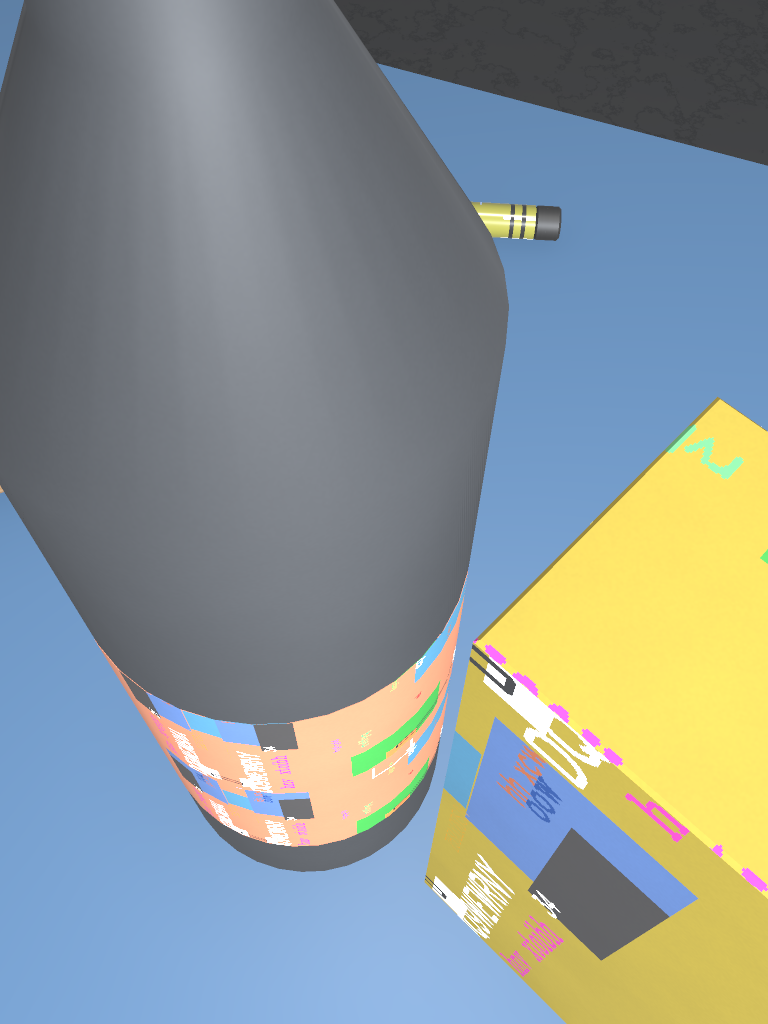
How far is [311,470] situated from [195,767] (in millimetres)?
141

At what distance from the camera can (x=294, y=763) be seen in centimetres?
23.6

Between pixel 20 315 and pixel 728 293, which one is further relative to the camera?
pixel 728 293

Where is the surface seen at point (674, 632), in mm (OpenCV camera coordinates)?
(45, 19, 165)

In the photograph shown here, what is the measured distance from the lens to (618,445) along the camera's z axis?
42.8 centimetres

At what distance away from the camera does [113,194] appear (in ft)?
0.389

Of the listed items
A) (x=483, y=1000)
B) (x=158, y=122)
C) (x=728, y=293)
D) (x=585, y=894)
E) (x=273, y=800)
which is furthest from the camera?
(x=728, y=293)

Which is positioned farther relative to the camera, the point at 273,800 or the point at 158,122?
the point at 273,800

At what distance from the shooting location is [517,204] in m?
0.475

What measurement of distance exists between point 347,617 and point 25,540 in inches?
10.49

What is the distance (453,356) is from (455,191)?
0.085 feet

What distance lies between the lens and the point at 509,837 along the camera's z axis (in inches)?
8.93

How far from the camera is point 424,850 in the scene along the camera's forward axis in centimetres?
35.0

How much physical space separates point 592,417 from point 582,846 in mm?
267

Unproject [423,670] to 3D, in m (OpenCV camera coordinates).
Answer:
(0.009, 0.034, 0.227)

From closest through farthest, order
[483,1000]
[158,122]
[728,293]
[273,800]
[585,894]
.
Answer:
1. [158,122]
2. [585,894]
3. [273,800]
4. [483,1000]
5. [728,293]

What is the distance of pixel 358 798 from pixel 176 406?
0.565 ft

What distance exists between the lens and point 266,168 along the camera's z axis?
11.9cm

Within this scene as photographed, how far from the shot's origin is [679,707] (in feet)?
0.520

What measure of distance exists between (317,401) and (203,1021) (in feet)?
0.851

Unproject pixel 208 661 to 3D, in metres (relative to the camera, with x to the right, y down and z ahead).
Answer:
(-0.030, 0.026, 0.182)

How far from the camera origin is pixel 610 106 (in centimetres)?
151.3

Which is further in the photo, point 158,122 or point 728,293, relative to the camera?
point 728,293
